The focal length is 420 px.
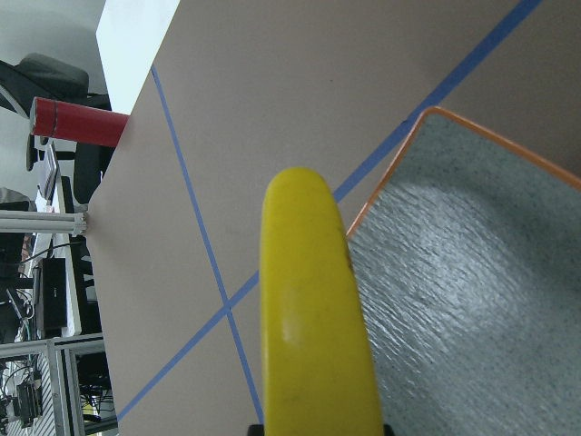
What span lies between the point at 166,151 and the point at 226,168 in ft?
0.538

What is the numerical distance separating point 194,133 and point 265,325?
44.7cm

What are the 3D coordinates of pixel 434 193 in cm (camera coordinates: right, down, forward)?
(6.9, -1.3, 20.3)

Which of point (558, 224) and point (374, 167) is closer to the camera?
point (558, 224)

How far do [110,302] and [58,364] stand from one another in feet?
2.163

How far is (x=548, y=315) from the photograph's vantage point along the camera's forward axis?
17.9 centimetres

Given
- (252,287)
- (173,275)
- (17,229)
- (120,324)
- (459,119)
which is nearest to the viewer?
(459,119)

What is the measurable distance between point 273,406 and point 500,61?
232 mm

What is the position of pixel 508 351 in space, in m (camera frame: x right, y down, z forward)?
(0.101, 0.061, 0.194)

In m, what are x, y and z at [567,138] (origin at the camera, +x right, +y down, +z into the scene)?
(0.140, -0.041, 0.212)

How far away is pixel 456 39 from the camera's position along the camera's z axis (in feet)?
0.854

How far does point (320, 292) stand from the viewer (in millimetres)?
109

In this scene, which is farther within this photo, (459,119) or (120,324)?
(120,324)

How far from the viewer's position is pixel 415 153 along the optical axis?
208 millimetres

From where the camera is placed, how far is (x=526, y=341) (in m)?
0.188

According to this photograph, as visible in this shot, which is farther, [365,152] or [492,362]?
[365,152]

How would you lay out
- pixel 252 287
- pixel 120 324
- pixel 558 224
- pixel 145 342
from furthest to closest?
pixel 120 324, pixel 145 342, pixel 252 287, pixel 558 224

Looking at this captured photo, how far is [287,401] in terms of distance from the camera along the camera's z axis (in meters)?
0.092

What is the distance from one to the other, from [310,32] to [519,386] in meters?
0.306

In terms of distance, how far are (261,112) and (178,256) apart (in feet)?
0.761

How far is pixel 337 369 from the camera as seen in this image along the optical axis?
94 mm

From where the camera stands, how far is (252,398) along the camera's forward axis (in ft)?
1.349

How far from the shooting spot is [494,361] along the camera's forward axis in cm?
19.9
